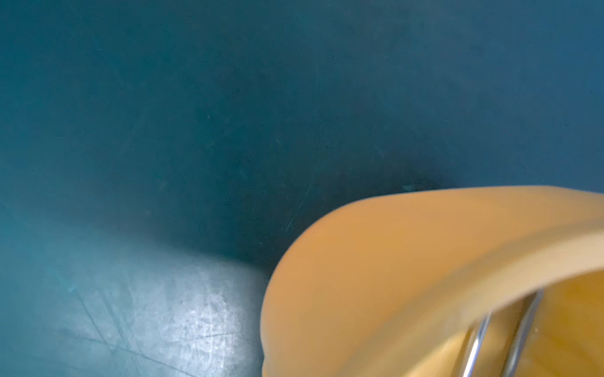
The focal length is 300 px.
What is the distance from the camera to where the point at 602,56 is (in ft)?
0.501

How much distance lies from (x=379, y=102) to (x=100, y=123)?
0.348ft

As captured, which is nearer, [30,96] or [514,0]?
[30,96]

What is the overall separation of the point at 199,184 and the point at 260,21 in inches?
2.37

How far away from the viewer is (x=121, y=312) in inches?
4.59

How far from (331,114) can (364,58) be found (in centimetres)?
2.3

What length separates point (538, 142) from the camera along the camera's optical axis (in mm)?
154

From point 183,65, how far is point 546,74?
0.517 feet

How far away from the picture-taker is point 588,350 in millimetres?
121

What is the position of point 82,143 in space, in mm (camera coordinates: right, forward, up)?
(-78, 101, 15)

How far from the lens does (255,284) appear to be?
0.427 feet

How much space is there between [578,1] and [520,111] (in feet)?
0.154

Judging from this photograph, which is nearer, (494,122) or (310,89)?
(310,89)

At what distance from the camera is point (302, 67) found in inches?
4.60

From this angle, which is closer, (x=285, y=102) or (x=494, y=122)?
(x=285, y=102)

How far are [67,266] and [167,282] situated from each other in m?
0.037

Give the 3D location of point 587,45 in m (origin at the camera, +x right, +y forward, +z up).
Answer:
(0.129, 0.149, 0.060)

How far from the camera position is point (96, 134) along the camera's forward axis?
0.102m

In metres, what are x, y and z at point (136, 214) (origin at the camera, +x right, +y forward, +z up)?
(-0.064, 0.111, -0.009)

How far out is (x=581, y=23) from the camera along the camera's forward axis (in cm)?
14.6

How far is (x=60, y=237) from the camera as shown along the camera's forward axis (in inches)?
4.14
